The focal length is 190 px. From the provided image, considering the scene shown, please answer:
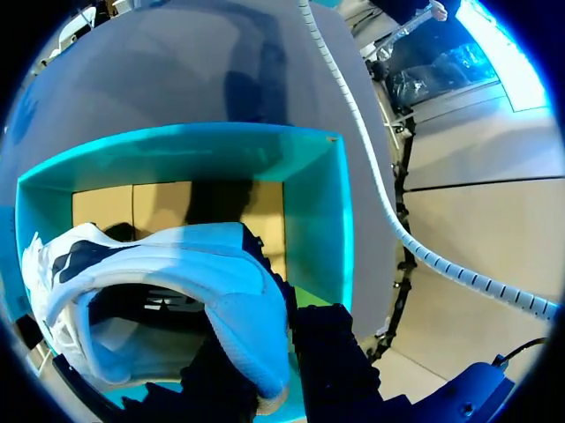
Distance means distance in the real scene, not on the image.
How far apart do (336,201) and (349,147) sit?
209 mm

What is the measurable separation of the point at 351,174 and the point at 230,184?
195 millimetres

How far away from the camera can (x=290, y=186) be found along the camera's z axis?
0.734 feet

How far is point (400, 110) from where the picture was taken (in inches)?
54.74

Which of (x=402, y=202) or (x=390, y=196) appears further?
(x=402, y=202)

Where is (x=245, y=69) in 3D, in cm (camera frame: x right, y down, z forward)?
(-6.0, -25.1, 24.2)

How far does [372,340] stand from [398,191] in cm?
139.7

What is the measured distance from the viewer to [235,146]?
130mm

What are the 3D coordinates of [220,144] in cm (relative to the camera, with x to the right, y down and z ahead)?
(-4.4, -5.2, 12.3)

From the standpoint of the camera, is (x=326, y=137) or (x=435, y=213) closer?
(x=326, y=137)

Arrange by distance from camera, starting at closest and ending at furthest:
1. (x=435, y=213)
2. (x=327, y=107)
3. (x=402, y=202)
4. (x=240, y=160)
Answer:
(x=240, y=160) → (x=327, y=107) → (x=435, y=213) → (x=402, y=202)

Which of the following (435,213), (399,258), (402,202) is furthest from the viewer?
(399,258)

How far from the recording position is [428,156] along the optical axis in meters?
1.08

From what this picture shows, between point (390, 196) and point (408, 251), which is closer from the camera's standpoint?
point (390, 196)

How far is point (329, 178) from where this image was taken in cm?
13.8

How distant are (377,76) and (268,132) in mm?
2075

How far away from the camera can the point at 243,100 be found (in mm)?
243

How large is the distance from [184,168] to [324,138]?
0.453 feet

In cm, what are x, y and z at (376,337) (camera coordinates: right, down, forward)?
(91.9, 118.2, 134.1)

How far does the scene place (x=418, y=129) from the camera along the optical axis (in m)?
1.28

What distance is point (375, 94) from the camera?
32.2cm

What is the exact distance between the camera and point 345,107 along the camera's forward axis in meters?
0.29

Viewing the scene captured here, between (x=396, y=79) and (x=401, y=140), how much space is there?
2.204 feet
